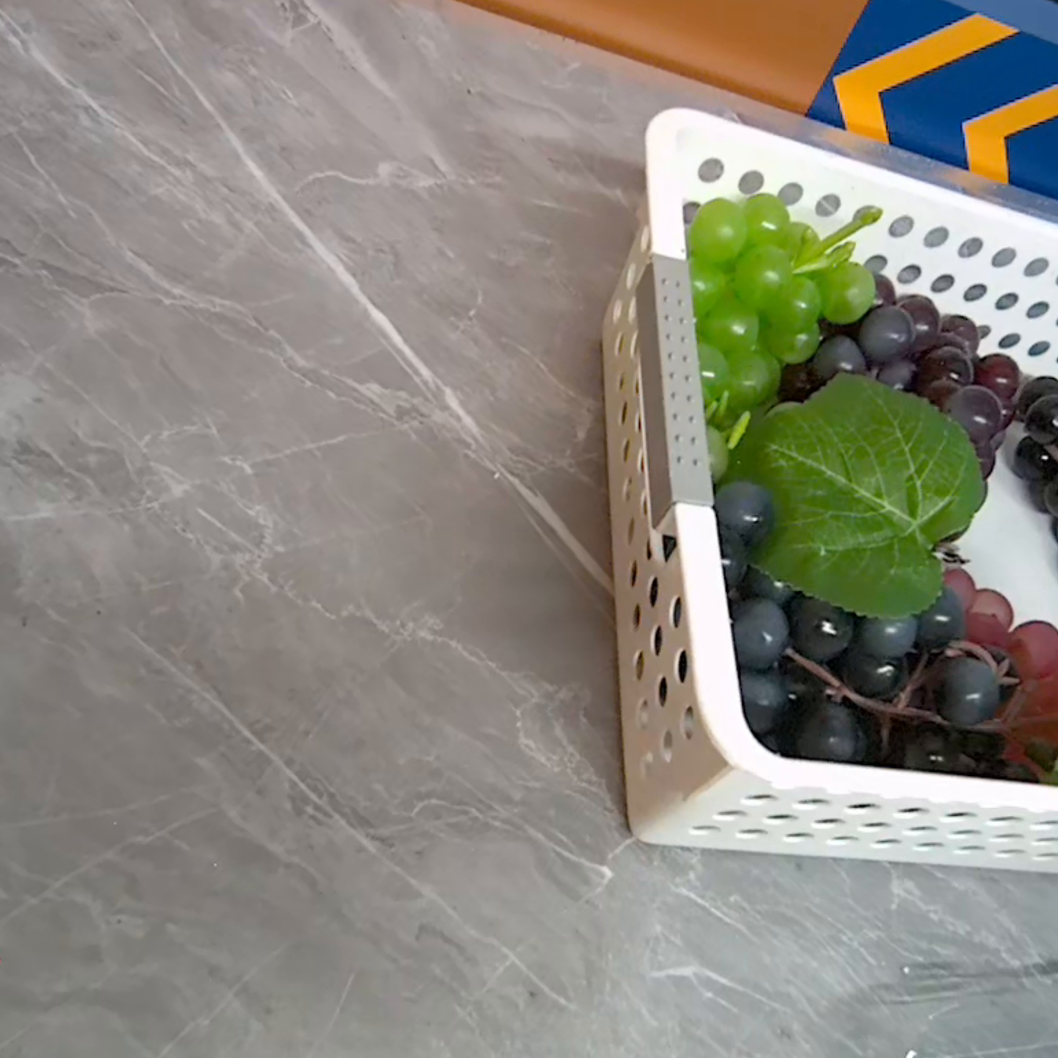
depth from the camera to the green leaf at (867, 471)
about 27.1 cm

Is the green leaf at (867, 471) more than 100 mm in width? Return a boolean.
false

